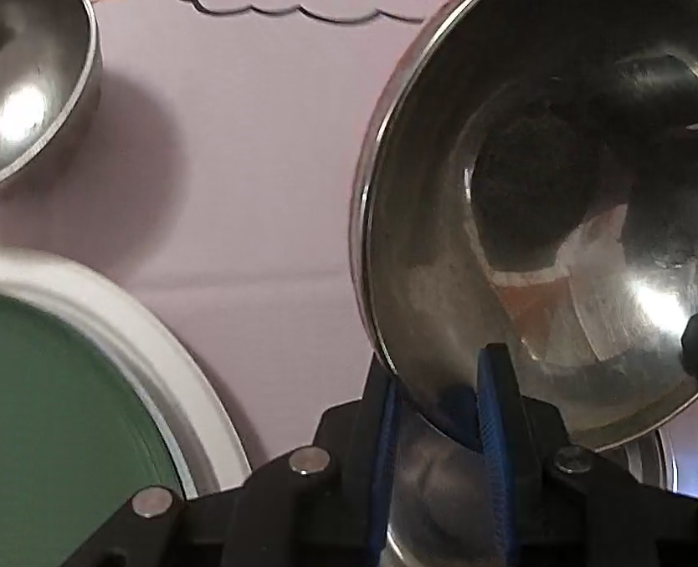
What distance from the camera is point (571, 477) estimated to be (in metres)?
0.07

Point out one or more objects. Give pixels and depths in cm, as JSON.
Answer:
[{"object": "smaller steel bowl", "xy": [0, 85], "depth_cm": 19.1}, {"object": "green plate", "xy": [17, 436], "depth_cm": 17.2}, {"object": "large steel bowl", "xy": [584, 186], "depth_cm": 13.6}]

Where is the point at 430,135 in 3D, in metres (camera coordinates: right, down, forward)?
(0.018, -0.033, 0.112)

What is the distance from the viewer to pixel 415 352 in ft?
0.39

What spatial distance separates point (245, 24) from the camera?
0.802ft

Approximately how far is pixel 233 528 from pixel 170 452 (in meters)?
0.13

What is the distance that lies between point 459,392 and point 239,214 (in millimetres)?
142

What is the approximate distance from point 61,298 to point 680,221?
231 mm

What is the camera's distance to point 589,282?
0.466 ft

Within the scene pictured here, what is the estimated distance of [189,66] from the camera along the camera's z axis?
236 mm

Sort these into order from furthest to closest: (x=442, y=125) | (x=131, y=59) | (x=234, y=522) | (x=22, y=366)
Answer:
(x=131, y=59), (x=22, y=366), (x=442, y=125), (x=234, y=522)

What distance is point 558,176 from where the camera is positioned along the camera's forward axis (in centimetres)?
13.5

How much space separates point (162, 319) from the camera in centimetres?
21.7

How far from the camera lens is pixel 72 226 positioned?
0.713ft

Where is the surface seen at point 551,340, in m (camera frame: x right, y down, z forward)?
(0.058, 0.017, 0.140)

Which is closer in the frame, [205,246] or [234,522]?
[234,522]

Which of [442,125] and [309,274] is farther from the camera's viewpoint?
[309,274]

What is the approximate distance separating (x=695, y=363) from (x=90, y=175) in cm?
25.8
